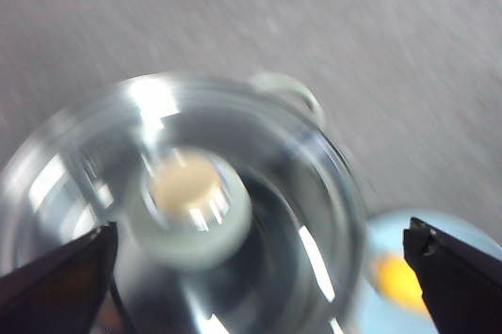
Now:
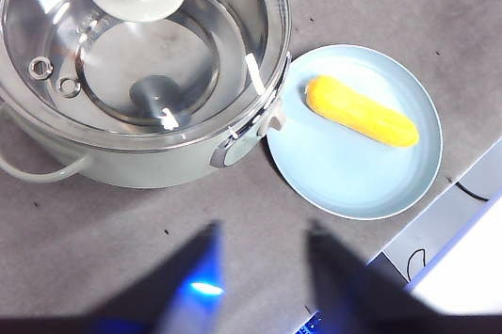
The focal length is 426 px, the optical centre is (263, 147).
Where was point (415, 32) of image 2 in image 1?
[490, 191]
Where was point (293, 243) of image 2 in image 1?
out of view
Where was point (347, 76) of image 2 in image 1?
hidden
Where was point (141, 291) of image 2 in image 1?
on the gripper
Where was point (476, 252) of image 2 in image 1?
out of view
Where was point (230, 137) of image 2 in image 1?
out of view
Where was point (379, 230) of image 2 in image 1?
out of view
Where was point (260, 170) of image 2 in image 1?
out of view
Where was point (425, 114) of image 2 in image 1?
out of view
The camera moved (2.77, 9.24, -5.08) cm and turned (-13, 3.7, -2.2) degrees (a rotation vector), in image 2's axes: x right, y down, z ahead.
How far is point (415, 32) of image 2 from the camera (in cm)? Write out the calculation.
In image 1: (490, 191)
Lens distortion: small
Corrected for the turn = (490, 191) rotated by (13, -3.7, 2.2) degrees = (456, 102)
Parallax in y = 102 - 32 = 70 px
Pixels from centre = 102 - 147 = -45 px
Depth = (focal length · move down - pixels from centre · move ahead) / parallax = (426 · 9.24 - (-45) · (-5.08)) / 70 = (3936.24 - 228.6) / 70 = 3707.64 / 70 = 53.0 cm
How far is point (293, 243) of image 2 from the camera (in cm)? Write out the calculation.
In image 1: out of view, so can't triangulate
Estimated depth ≈ 44.0 cm
